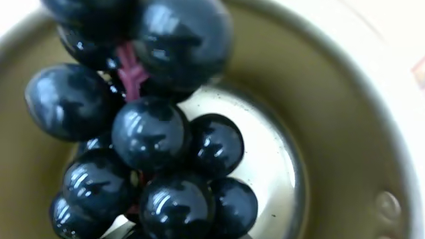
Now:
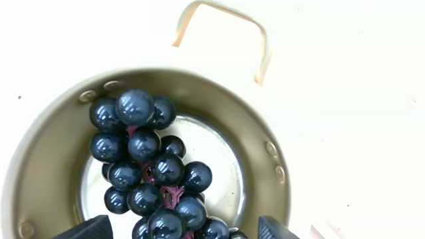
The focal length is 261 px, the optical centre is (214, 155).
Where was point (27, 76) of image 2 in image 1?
out of view
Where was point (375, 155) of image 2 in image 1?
out of view
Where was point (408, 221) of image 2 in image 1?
out of view
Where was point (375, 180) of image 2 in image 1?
out of view
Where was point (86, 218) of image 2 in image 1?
out of view
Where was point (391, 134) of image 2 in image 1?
out of view
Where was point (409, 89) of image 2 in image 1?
out of view
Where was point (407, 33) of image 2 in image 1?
out of view
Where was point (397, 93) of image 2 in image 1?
out of view
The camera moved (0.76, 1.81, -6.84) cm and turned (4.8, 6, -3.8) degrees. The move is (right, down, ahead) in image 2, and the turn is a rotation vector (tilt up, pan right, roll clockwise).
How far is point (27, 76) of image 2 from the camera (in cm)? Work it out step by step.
In image 1: out of view, so can't triangulate
Depth ≈ 19.1 cm
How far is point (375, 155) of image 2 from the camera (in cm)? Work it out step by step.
In image 1: out of view, so can't triangulate
Depth ≈ 22.3 cm
